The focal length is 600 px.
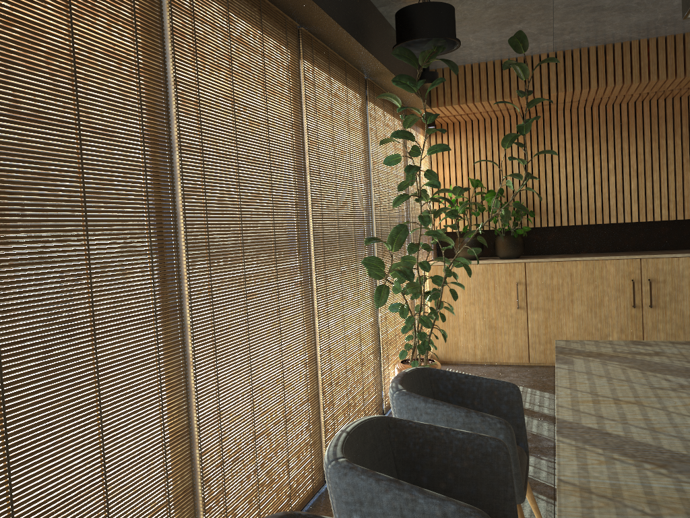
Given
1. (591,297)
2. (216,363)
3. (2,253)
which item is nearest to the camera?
(2,253)

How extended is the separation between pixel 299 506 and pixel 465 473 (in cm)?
153

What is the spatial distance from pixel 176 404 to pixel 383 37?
3628 mm

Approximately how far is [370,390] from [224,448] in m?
2.39

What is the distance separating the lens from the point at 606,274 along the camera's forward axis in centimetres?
679

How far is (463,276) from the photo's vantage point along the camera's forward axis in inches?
288

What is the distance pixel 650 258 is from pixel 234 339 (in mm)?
5389

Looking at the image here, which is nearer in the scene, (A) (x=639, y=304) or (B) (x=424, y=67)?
(B) (x=424, y=67)

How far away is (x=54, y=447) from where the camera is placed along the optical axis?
6.22 feet

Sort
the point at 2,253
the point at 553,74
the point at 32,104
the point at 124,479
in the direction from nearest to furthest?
the point at 2,253
the point at 32,104
the point at 124,479
the point at 553,74

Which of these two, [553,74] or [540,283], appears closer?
[553,74]

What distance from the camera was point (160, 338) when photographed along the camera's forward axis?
2.42 metres

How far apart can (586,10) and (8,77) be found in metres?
4.82

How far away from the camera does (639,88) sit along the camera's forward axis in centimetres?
633

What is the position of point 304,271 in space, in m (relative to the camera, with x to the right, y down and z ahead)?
(-0.26, 0.08, 3.84)

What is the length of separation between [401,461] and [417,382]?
0.79m

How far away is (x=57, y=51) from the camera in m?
1.97

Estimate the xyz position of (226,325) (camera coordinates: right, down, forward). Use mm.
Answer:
(-575, 323, 2906)

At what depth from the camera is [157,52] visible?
2.47 metres

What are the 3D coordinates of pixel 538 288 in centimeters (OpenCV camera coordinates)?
(228, 35, 704)

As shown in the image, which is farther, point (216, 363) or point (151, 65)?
point (216, 363)

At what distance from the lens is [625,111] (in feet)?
23.5

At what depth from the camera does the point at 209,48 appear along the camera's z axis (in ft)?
9.35
